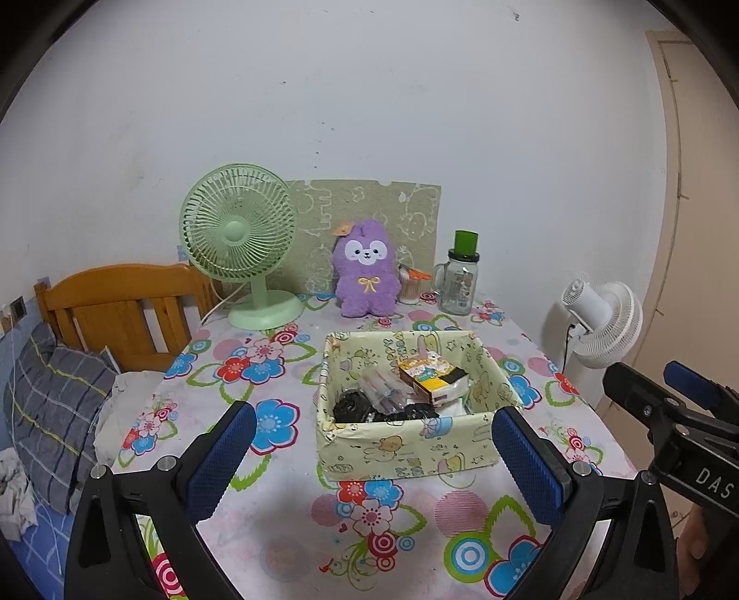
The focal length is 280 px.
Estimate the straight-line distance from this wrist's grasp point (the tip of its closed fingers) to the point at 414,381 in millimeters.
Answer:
172

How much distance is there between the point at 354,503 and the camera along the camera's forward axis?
0.800 feet

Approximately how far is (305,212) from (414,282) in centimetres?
30.6

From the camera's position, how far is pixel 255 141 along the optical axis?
1.702ft

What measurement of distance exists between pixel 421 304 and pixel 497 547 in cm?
54.7

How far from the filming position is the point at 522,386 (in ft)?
1.33

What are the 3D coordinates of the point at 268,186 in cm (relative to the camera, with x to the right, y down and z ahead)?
(-16.8, -21.9, 39.9)

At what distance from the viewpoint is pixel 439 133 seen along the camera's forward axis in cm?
55.7

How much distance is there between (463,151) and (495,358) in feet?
1.63

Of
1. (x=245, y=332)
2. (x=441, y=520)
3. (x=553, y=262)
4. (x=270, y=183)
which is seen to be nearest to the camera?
(x=441, y=520)

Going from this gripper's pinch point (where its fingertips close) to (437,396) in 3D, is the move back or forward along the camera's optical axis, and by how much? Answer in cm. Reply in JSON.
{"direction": "forward", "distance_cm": 13.7}

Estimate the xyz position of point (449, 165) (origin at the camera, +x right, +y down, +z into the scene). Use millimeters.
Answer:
(188, -382, 599)

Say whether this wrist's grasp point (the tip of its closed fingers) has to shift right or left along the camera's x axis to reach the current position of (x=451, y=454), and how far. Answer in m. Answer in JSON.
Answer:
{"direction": "right", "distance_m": 0.078}

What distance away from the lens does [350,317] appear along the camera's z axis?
0.60 m

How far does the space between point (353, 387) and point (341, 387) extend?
2.0cm

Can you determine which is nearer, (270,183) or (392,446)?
(392,446)

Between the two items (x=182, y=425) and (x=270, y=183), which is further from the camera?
(x=270, y=183)

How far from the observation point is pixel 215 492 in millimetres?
68

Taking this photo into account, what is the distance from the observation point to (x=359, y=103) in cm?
50.7

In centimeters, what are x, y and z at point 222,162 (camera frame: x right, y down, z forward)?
(-35.7, -38.1, 52.8)

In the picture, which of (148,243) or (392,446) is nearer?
(392,446)

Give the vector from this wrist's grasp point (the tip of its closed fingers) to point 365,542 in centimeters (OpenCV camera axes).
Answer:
(-0.7, 16.8, 7.5)

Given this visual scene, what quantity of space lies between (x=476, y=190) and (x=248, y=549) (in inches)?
31.66

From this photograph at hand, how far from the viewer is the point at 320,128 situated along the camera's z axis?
52.7cm

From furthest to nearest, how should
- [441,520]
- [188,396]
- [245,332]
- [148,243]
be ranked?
[148,243], [245,332], [188,396], [441,520]

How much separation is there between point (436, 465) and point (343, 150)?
0.63m

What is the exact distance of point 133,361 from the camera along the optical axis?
0.70 meters
